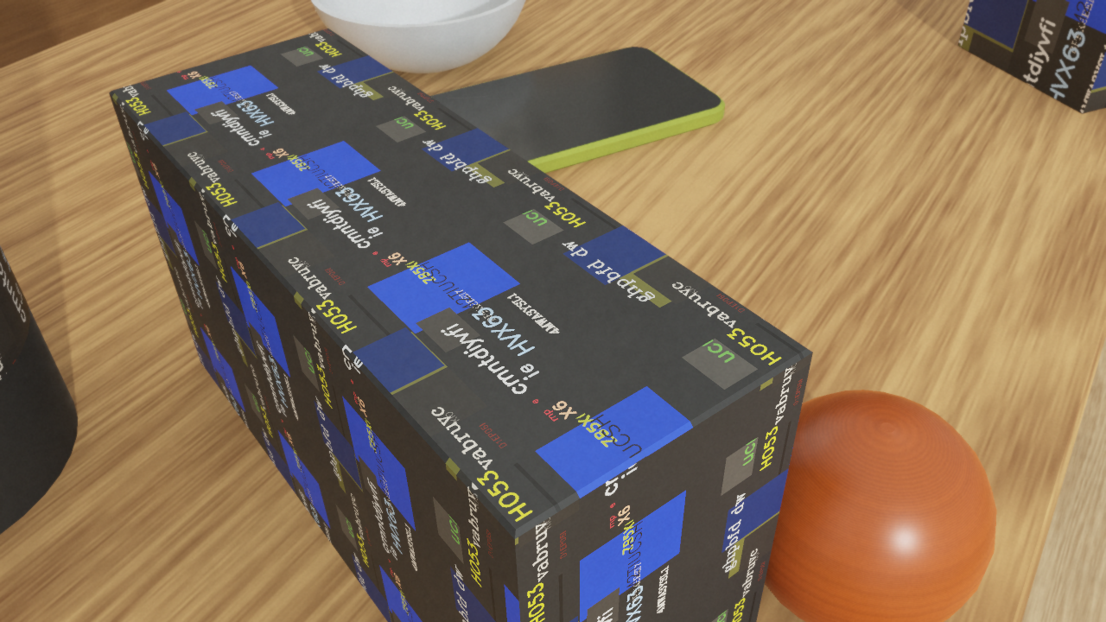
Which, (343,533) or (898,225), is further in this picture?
(898,225)

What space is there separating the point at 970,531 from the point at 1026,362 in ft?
0.413

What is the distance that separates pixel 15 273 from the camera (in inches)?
13.68

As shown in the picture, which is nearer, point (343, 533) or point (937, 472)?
point (937, 472)

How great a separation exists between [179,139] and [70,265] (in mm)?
156

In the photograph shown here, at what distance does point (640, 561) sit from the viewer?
0.164 meters

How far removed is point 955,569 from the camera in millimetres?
196

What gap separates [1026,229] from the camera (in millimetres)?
358

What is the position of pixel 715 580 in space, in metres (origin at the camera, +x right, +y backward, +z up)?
(0.033, -0.190, -0.054)

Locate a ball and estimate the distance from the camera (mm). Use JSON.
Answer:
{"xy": [880, 514], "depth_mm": 194}

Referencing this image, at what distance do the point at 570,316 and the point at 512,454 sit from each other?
0.113ft

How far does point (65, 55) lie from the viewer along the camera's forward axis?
0.494 metres

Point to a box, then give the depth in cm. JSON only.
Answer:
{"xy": [462, 350], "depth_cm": 16.6}

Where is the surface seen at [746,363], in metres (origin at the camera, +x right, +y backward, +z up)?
(0.033, -0.162, -0.009)

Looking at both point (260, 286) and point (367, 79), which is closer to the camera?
point (260, 286)

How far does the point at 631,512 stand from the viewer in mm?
153

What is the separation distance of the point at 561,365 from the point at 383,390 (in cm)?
3.0

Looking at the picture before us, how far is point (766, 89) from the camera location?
1.480 feet

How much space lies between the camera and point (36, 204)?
1.259 ft
